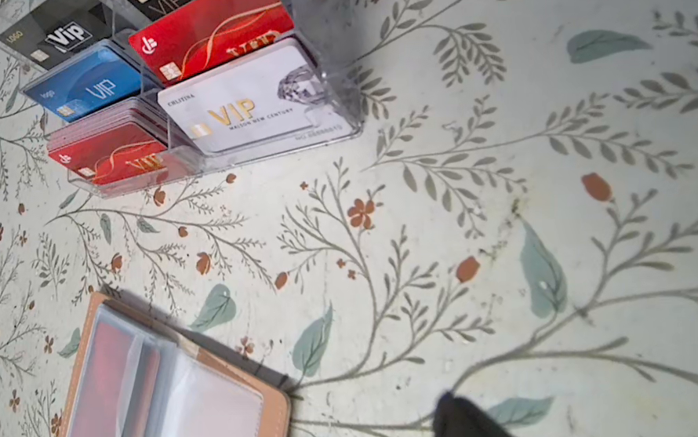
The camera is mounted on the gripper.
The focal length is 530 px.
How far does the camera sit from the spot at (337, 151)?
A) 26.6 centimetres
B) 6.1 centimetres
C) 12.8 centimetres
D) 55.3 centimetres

A)

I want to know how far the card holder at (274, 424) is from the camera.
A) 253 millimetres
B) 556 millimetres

A)

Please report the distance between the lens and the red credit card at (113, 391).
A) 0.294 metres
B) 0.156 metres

A)

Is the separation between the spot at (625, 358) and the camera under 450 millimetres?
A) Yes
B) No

A)

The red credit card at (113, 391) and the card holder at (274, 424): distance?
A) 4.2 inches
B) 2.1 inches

A)

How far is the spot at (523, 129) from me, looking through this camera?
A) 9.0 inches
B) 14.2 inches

A)

